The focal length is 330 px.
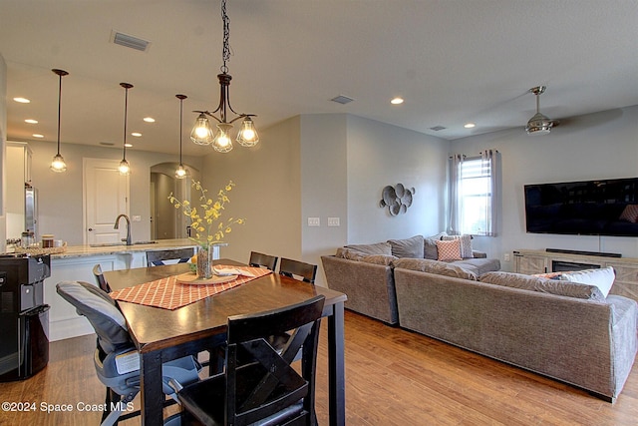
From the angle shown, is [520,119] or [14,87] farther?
[520,119]

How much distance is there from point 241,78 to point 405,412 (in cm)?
331

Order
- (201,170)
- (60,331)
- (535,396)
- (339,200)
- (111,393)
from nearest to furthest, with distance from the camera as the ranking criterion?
(111,393) < (535,396) < (60,331) < (339,200) < (201,170)

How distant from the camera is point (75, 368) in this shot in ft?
9.08

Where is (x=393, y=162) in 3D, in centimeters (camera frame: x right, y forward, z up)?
(125, 548, 86)

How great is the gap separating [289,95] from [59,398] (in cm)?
351

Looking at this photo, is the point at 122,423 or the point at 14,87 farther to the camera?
the point at 14,87

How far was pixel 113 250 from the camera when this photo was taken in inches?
138

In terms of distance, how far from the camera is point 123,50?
2777mm

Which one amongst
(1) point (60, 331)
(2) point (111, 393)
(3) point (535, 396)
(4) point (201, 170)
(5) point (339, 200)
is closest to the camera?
(2) point (111, 393)

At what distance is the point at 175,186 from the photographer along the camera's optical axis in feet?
31.5

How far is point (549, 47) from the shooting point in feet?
9.18

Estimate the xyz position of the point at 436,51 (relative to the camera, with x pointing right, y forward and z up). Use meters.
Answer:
(1.03, 2.86, 1.42)

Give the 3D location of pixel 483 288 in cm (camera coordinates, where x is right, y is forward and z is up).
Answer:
(140, 277, -65)

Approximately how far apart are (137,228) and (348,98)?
5672 mm

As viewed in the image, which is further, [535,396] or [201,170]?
[201,170]

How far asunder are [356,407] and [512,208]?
4883 millimetres

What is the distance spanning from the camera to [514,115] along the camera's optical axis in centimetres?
485

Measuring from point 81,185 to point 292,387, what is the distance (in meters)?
7.03

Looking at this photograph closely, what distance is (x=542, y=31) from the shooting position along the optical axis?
8.35 feet

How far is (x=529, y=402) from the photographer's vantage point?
2264mm

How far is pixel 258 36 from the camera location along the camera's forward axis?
2.58 m

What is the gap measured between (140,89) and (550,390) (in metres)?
4.78
